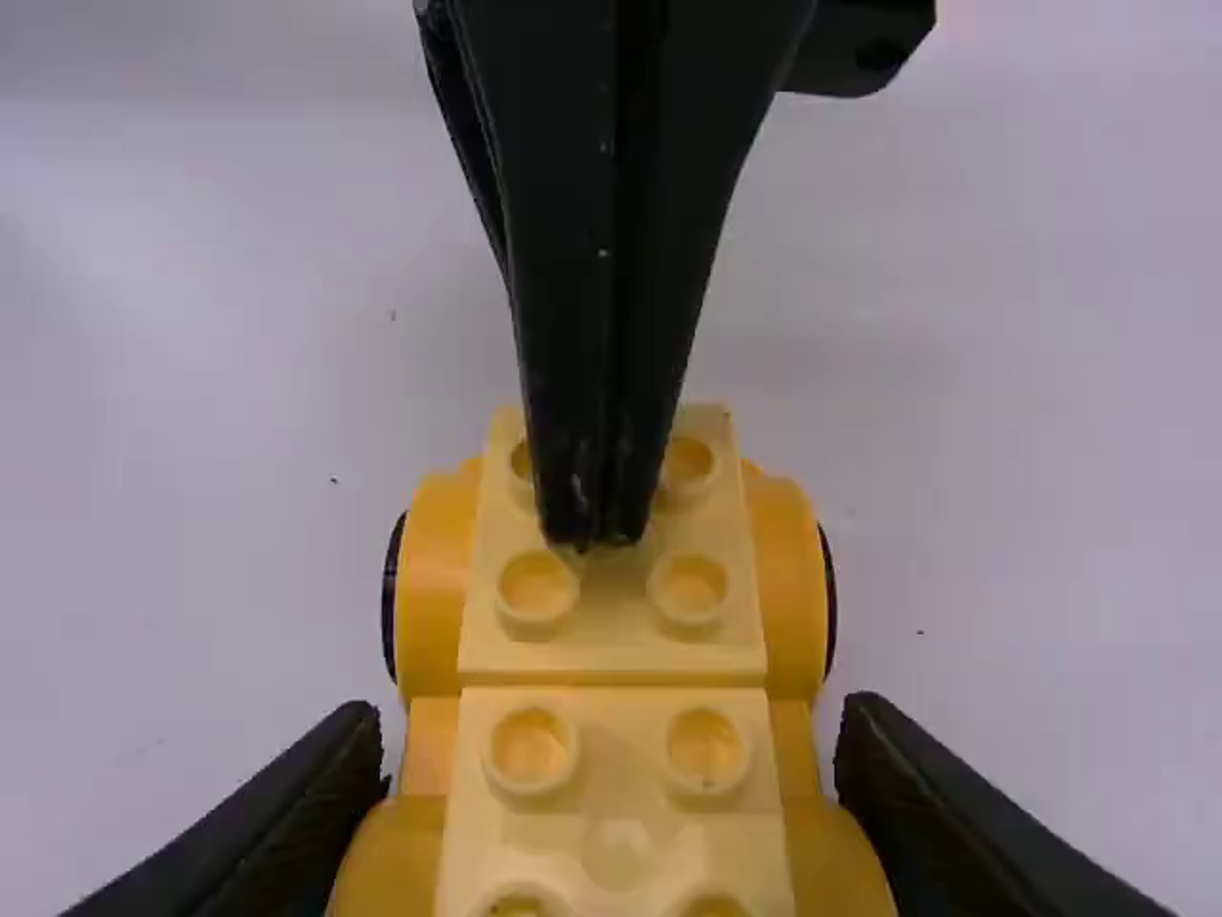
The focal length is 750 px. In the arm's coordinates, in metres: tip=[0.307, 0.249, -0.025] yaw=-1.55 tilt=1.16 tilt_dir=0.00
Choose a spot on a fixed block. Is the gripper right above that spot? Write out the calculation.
Fixed block: at (604, 801)
Where the gripper would land: (618, 741)
Gap right in the image ≈ -0.002 m
Gap up in the image ≈ -0.014 m
Image right, in the arm's axes = (cos(yaw), sin(yaw)) = (cos(-1.55), sin(-1.55)) = (0.021, -1.000)
Image up, in the arm's axes = (-sin(yaw), cos(yaw)) = (1.000, 0.021)
Move = gap right × image right + gap up × image up = -0.002 × (0.021, -1.000) + (-0.014) × (1.000, 0.021) = (-0.014, 0.002) m
New position = tip + move = (0.307, 0.249) + (-0.014, 0.002) = (0.293, 0.251) m
Distance to move = √((-0.014)² + 0.002²) = 0.014 m
Lined up (within 0.02 m)? 0.014 < 0.02, so yes
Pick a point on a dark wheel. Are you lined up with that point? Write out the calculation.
Dark wheel: at (388, 644)
Where the gripper would land: (618, 741)
Gap right in the image ≈ -0.030 m
Gap up in the image ≈ 0.010 m
Image right, in the arm's axes = (cos(yaw), sin(yaw)) = (cos(-1.55), sin(-1.55)) = (0.021, -1.000)
Image up, in the arm's axes = (-sin(yaw), cos(yaw)) = (1.000, 0.021)
Move = gap right × image right + gap up × image up = -0.030 × (0.021, -1.000) + 0.010 × (1.000, 0.021) = (0.009, 0.030) m
New position = tip + move = (0.307, 0.249) + (0.009, 0.030) = (0.316, 0.279) m
Distance to move = √(0.009² + 0.030²) = 0.031 m
Lined up (within 0.02 m)? 0.031 ≥ 0.02, so no
